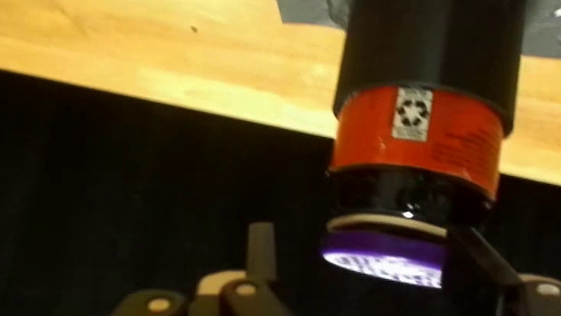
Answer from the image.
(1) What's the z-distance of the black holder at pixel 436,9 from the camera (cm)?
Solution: 22.4
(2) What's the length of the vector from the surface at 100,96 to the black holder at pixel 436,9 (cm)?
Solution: 58.7
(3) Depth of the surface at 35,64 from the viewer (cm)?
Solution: 47.8
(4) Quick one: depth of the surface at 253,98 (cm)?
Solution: 45.4
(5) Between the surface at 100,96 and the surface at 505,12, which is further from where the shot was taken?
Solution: surface at 100,96
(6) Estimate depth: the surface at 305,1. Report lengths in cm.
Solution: 30.4
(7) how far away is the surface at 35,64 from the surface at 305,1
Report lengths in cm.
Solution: 28.4
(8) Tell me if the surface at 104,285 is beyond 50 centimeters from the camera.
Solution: yes
